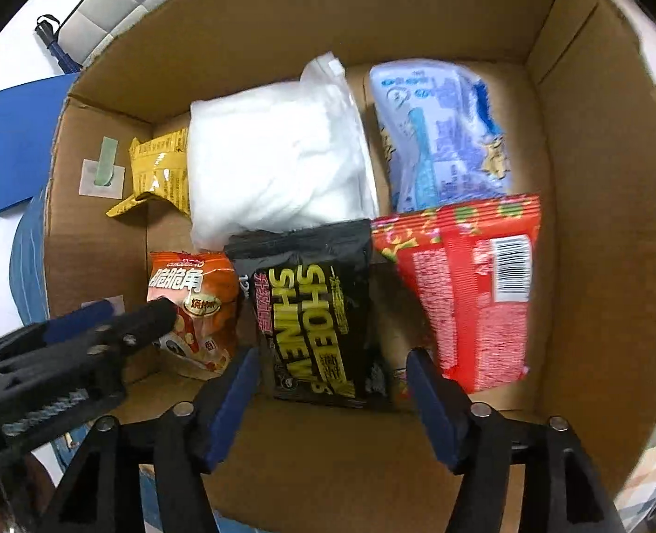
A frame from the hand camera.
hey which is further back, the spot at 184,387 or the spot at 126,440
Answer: the spot at 184,387
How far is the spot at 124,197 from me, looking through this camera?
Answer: 208 millimeters
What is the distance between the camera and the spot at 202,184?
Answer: 160 millimeters
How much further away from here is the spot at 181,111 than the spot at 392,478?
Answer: 97 millimeters
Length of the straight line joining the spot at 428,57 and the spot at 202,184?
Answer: 177 millimeters
